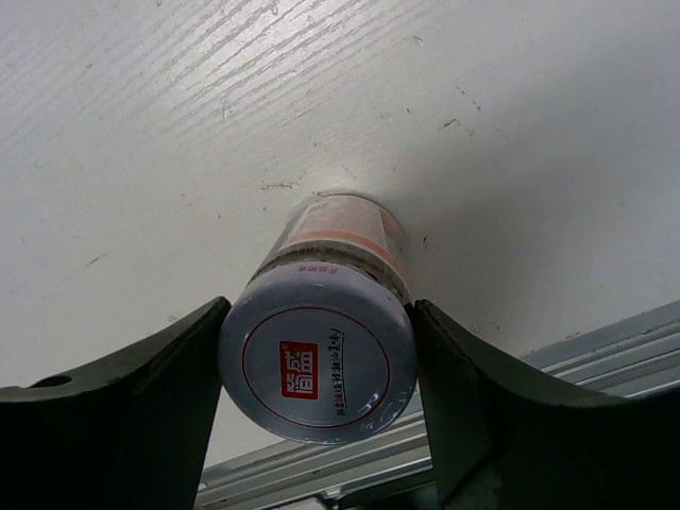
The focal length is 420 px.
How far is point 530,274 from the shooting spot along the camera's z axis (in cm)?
20.3

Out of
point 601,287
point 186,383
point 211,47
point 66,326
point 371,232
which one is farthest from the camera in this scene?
point 66,326

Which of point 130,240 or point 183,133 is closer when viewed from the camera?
point 183,133

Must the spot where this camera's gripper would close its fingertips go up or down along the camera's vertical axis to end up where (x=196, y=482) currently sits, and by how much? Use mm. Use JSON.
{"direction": "down", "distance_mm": 43}

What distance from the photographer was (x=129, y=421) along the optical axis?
0.244ft

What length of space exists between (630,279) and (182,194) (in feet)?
0.735

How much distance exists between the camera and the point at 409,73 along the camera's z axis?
0.174m

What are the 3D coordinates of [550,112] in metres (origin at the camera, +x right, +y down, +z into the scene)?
(0.089, -0.063, 0.174)

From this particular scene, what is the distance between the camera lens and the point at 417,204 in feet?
0.641

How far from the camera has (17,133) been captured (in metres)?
0.203

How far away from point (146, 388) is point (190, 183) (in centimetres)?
14.3

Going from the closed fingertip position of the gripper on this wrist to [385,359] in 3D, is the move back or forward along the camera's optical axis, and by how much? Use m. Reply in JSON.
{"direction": "back", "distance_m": 0.033}

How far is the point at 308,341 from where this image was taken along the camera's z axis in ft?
0.384

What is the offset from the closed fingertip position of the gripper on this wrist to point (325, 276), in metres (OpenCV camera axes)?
(0.002, -0.012, -0.035)

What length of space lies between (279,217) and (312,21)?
0.087m

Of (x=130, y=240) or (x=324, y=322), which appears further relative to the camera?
(x=130, y=240)

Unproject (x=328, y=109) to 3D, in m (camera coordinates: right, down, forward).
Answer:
(-0.005, -0.067, 0.184)

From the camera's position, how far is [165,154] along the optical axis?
199 mm

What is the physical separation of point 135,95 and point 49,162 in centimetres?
6.1

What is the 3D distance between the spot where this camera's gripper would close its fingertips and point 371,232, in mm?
33

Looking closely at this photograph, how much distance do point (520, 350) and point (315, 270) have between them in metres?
0.153

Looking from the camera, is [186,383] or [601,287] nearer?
[186,383]

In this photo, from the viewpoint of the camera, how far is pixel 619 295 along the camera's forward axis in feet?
0.669

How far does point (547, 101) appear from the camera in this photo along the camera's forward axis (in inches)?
6.79

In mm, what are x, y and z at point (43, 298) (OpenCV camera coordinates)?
(-174, 21, 241)

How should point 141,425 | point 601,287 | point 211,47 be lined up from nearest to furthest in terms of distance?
point 141,425 → point 211,47 → point 601,287

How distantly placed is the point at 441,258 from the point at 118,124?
0.551 ft
